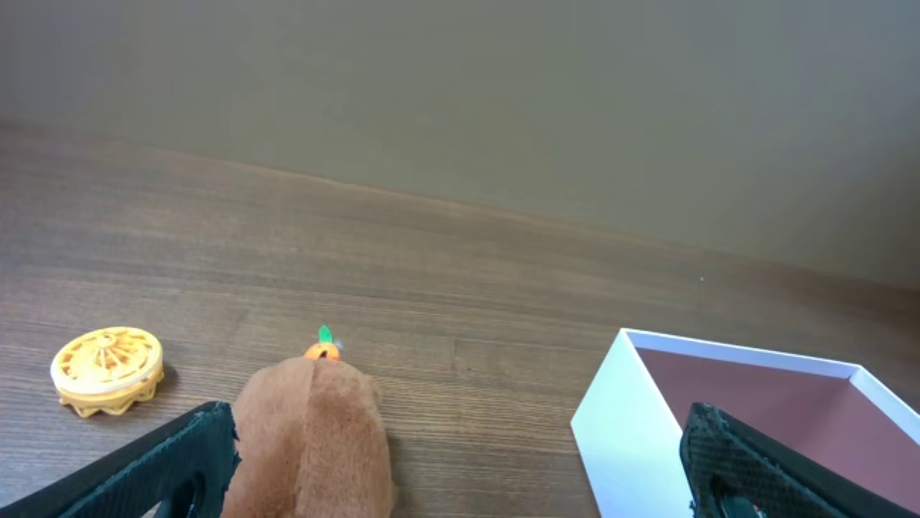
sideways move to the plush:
left: 2.2 inches
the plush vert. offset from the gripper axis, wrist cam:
down: 3.2 inches
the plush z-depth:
7.1 inches
